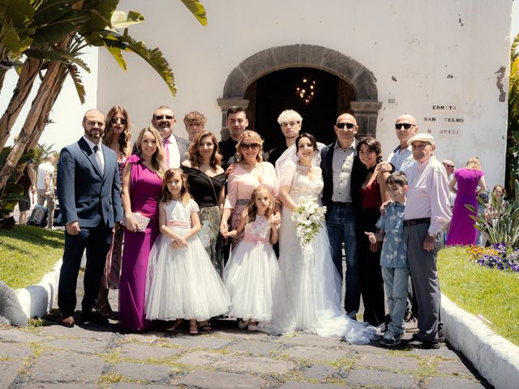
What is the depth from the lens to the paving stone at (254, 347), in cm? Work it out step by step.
Edges: (231, 346), (278, 348)
Real span across the view ≈ 36.9 cm
Span in pixels = sqrt((278 - 231)^2 + (348 - 346)^2) = 47 px
Focal length ≈ 790 px
Depth = focal length * real span / span in pixels = 790 * 36.9 / 47 = 620.2 cm
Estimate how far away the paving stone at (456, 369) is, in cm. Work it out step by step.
Edges: (438, 369), (471, 372)
Real span across the view ≈ 24.2 cm
Span in pixels = sqrt((471 - 438)^2 + (372 - 369)^2) = 33 px
Depth = focal length * real span / span in pixels = 790 * 24.2 / 33 = 579.3 cm
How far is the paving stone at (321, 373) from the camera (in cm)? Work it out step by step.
Edges: (304, 369), (334, 373)
Real span across the view ≈ 21.2 cm
Span in pixels = sqrt((334 - 304)^2 + (373 - 369)^2) = 30 px
Depth = focal length * real span / span in pixels = 790 * 21.2 / 30 = 558.3 cm
